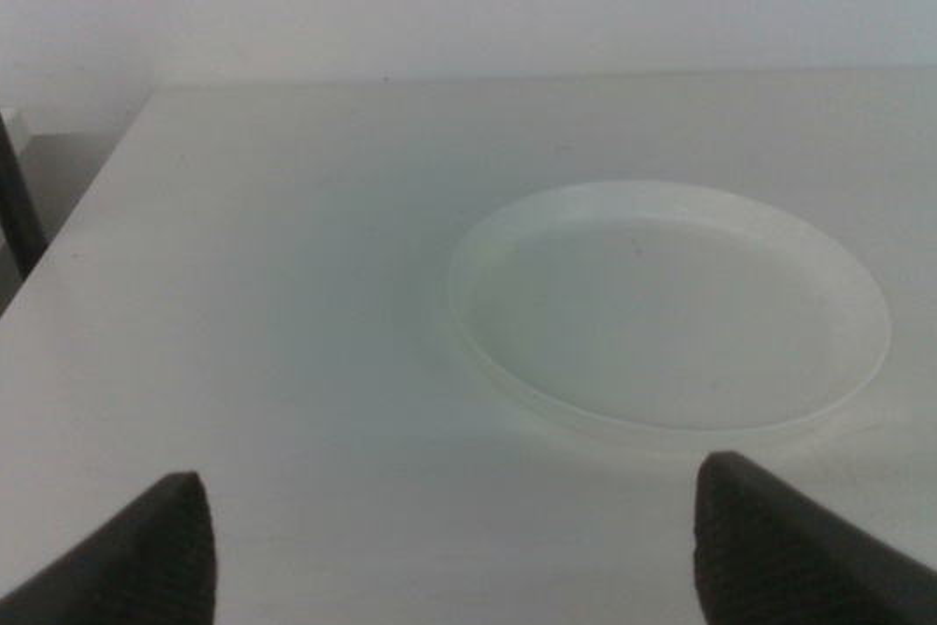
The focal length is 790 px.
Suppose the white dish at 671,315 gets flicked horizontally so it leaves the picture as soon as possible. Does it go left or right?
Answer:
Right
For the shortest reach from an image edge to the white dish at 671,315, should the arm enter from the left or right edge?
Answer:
Right
